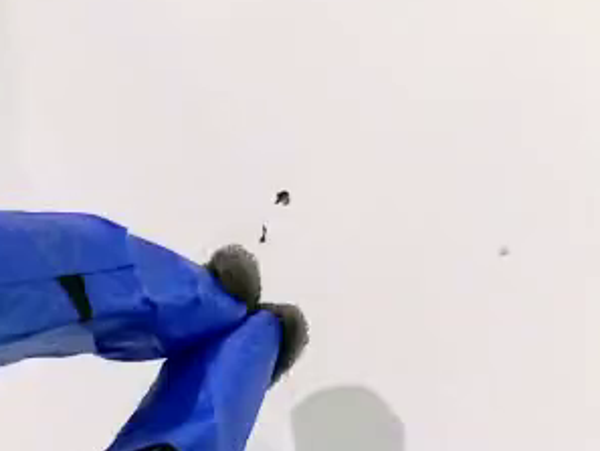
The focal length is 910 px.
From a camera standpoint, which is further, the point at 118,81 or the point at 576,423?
the point at 118,81

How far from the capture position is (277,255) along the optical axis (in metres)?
0.182

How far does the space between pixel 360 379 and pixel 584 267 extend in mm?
44

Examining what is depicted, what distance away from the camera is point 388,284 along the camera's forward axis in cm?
16.6

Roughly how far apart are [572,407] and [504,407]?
0.011 metres

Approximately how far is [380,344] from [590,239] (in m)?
0.041

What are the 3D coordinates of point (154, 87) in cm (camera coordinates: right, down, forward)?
(-3.5, -3.3, 21.9)

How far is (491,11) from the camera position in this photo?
17.4cm

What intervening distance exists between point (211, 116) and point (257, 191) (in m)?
0.025

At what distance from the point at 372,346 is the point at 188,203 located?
0.059 m

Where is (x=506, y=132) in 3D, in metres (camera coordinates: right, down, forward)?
(0.037, -0.017, 0.164)

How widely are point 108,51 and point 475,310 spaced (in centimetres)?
12.6

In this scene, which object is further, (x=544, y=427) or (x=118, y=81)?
(x=118, y=81)

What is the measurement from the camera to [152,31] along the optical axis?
0.743 ft

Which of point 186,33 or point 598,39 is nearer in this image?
point 598,39

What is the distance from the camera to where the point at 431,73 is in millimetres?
177

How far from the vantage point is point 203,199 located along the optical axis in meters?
0.198

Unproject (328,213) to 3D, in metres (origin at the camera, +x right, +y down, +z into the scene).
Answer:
(0.006, -0.002, 0.179)

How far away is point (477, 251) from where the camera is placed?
0.159 m

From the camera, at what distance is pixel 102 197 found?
0.709 ft

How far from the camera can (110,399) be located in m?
0.189
